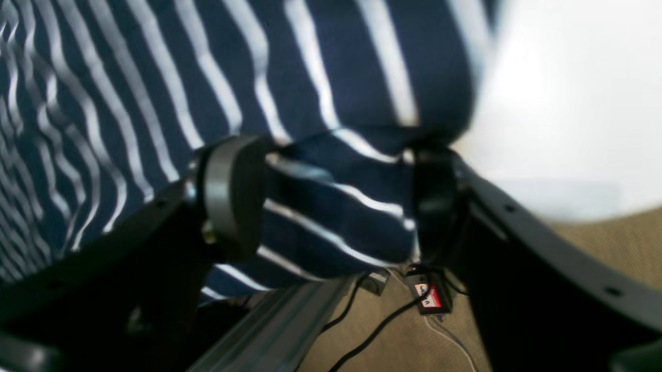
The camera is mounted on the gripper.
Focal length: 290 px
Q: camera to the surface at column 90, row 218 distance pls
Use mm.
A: around 221 mm
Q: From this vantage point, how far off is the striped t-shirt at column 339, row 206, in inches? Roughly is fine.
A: around 5 in
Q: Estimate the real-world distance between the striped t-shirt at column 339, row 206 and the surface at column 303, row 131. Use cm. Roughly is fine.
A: around 4 cm
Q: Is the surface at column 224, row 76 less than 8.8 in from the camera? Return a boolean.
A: true
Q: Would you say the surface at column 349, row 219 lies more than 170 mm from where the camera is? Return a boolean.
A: false
